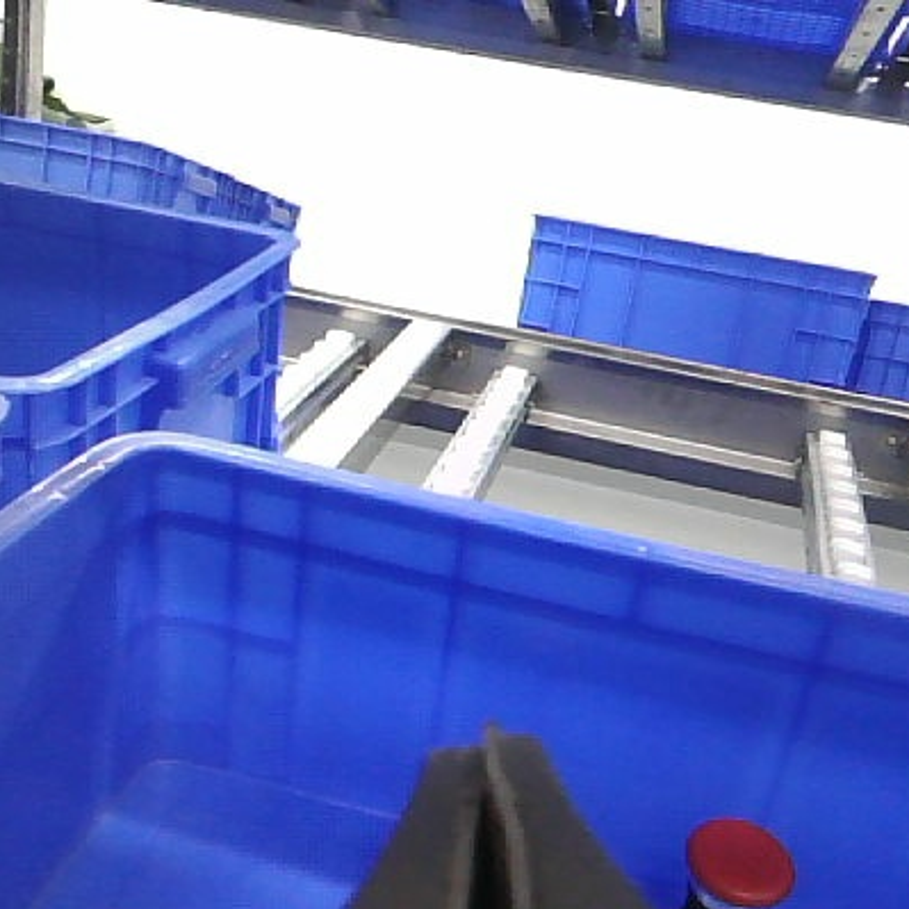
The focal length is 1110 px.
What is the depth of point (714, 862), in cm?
38.5
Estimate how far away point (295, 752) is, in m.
0.480
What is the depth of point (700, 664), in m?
0.412
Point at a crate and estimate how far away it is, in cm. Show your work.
Pixel: (755, 313)
Edge pixels: (526, 271), (860, 332)
Apparent size = sqrt((860 - 526)^2 + (332 - 271)^2) = 340 px
True size ≈ 34.1 cm
Depth = focal length * true size / apparent size = 1110 * 34.1 / 340 = 111.3 cm
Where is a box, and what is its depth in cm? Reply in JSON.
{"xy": [1, 313], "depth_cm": 74.5}
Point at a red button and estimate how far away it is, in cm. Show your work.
Pixel: (739, 864)
Edge pixels: (687, 855), (793, 870)
Apparent size = sqrt((793 - 687)^2 + (870 - 855)^2) = 107 px
True size ≈ 3.6 cm
Depth = focal length * true size / apparent size = 1110 * 3.6 / 107 = 37.3 cm
